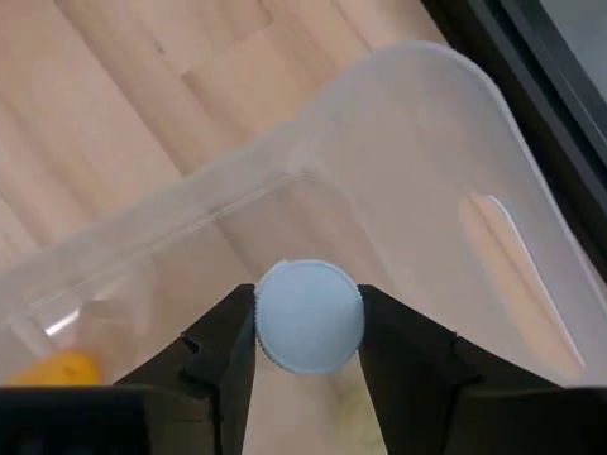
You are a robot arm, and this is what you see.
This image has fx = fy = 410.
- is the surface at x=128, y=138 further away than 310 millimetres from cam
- Nope.
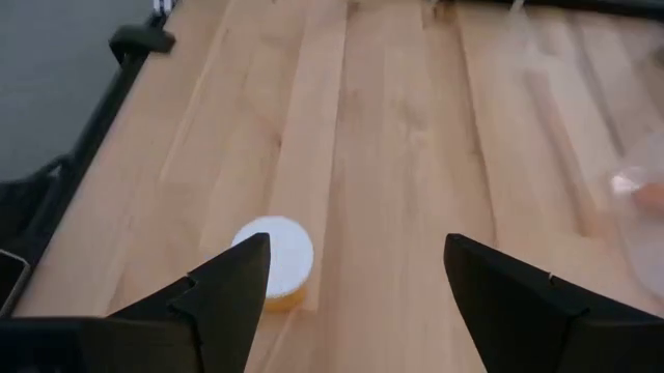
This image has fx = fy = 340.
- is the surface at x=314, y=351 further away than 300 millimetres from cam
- Nope.
